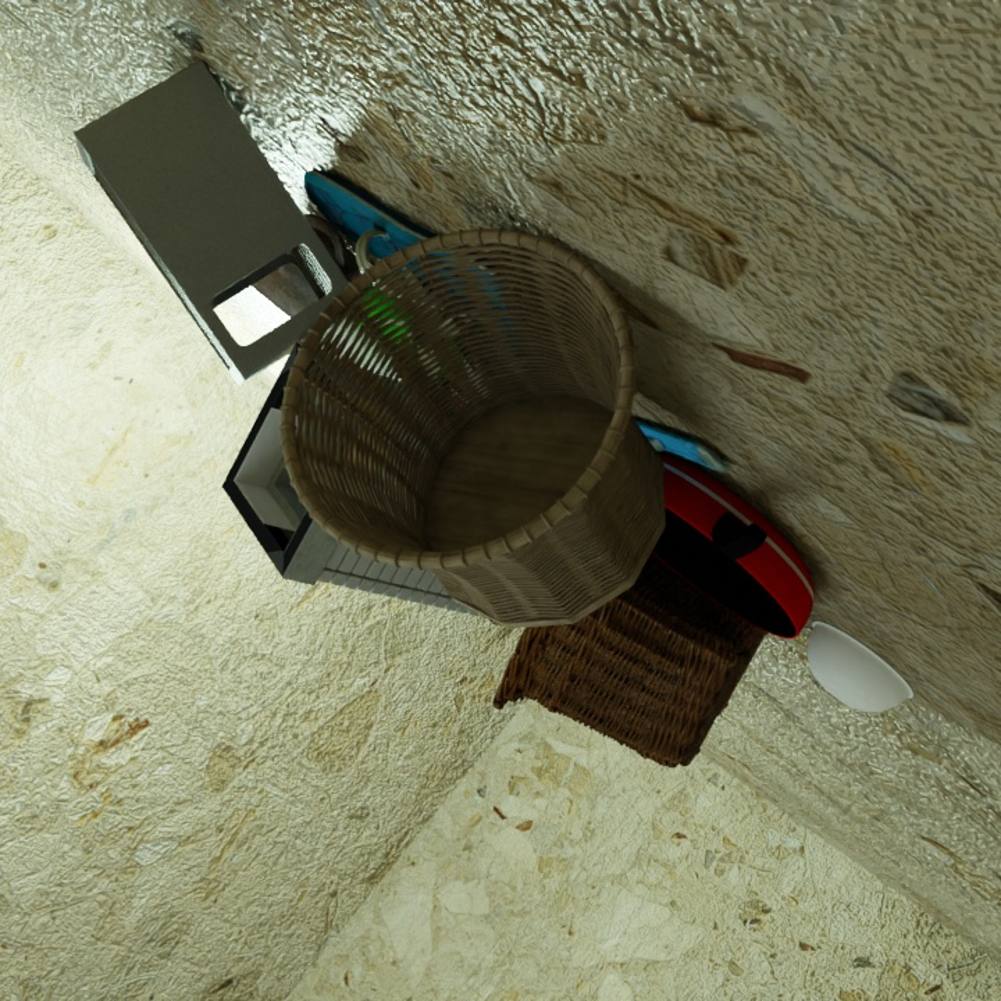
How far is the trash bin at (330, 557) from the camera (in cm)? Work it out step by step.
Opposite edges: (283, 366), (470, 613)
Actual size ≈ 26.4 cm
Size in pixels = √((470 - 283)² + (613 - 366)²) = 310 px
Focal length ≈ 1280 px
Distance from the camera = focal length × actual size / size in pixels = 1280 × 26.4 / 310 = 109.0 cm
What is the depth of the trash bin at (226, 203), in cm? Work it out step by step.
Opposite edges: (131, 98), (294, 347)
Actual size ≈ 24.9 cm
Size in pixels = √((294 - 131)² + (347 - 98)²) = 298 px
Distance from the camera = focal length × actual size / size in pixels = 1280 × 24.9 / 298 = 107.0 cm
